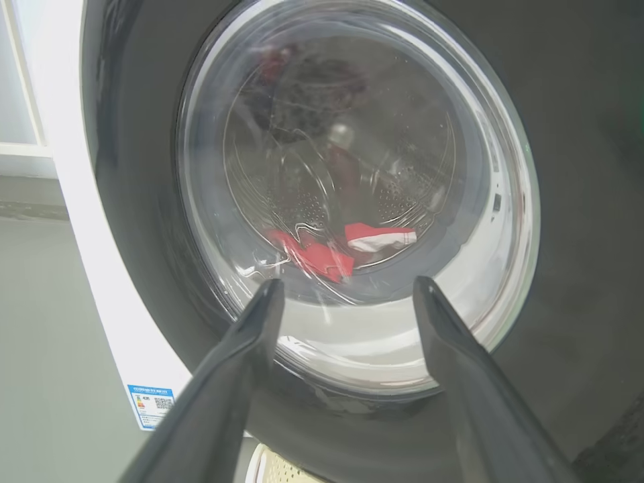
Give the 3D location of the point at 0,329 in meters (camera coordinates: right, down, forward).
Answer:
(-0.769, 0.210, 0.791)

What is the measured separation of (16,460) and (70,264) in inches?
24.95

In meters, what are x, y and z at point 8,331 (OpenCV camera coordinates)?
(-0.745, 0.214, 0.788)

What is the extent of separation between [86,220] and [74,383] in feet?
1.64

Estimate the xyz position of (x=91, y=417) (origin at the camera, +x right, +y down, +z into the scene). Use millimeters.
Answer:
(-423, 324, 598)

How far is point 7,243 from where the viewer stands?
1106 mm

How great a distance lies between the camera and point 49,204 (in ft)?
3.72

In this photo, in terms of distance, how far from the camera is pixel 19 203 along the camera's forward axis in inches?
44.98

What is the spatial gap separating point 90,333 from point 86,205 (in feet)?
1.92

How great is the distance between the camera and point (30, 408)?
61.2cm

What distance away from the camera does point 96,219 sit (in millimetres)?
361

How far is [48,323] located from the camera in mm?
816

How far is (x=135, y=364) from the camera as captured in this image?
18.60 inches

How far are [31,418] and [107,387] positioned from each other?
0.12 meters

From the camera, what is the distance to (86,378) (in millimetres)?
679

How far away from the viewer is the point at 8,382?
66.1 centimetres

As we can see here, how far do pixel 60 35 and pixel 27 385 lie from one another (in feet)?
2.28
